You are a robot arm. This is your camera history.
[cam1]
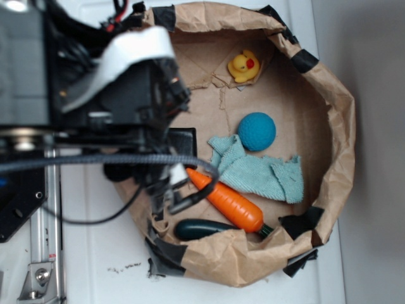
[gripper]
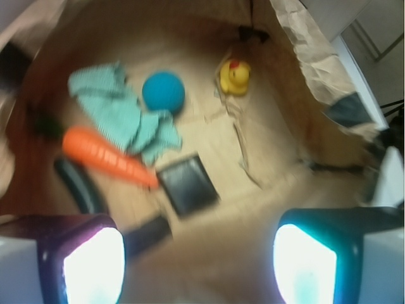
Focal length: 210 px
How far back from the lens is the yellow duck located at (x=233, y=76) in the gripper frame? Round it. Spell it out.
Twenty centimetres.
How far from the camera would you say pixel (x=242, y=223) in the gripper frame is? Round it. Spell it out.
Twenty centimetres.
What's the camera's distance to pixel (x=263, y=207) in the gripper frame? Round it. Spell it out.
Twenty centimetres.
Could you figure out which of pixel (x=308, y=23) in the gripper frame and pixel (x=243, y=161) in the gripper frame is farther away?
Pixel (x=243, y=161) in the gripper frame.
